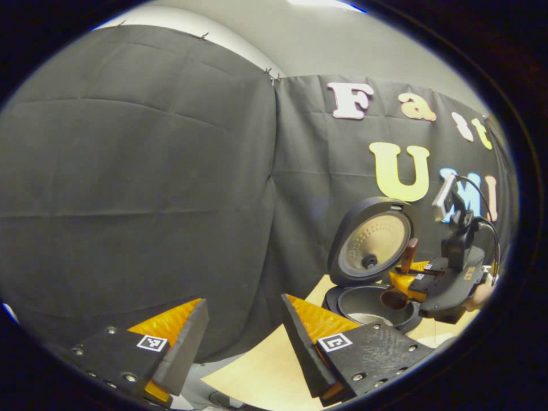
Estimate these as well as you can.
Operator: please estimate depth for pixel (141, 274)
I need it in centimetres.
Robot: 42.8 centimetres.
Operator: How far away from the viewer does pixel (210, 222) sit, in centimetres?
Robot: 66.6 centimetres.
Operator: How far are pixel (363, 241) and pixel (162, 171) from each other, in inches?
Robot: 24.8 inches.
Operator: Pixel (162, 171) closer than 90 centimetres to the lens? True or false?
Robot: True.
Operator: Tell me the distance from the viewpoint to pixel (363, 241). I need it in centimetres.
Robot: 42.2 centimetres.
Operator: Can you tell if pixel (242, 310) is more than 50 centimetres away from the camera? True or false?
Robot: True.
